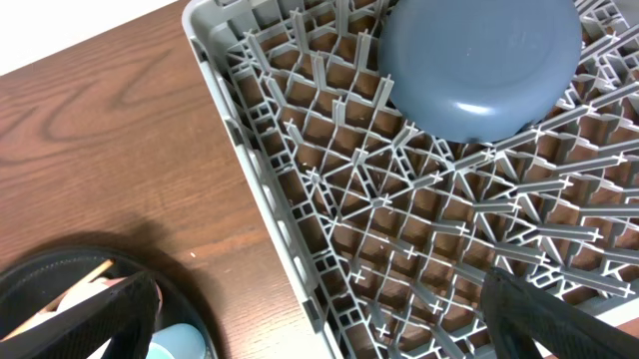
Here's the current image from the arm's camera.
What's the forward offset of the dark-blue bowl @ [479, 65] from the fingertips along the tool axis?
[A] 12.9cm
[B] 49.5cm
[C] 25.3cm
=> C
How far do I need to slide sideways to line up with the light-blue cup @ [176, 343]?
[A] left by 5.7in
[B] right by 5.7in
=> A
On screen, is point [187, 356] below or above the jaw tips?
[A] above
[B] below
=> B
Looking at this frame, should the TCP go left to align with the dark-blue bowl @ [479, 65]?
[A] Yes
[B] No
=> B
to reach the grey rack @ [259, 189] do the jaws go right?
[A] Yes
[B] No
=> B
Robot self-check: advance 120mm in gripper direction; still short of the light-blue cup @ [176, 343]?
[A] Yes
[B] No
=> A
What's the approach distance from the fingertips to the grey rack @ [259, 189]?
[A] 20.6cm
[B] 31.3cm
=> A
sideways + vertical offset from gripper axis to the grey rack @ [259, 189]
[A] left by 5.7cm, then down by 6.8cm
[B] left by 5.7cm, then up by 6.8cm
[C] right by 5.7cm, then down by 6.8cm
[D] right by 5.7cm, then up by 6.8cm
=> A
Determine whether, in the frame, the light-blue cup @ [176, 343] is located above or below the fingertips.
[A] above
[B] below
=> B
